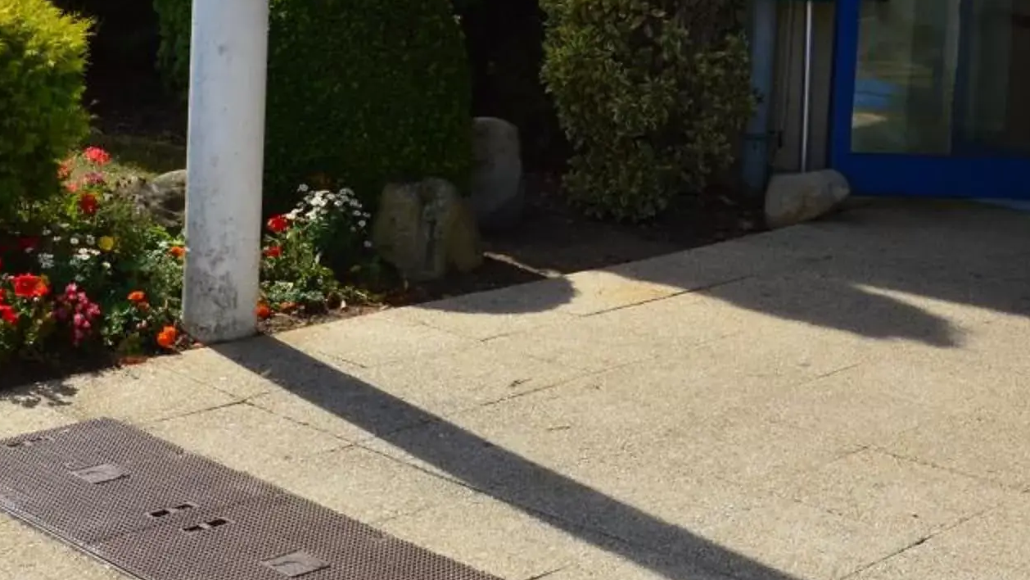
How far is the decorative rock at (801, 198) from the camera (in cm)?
835.9
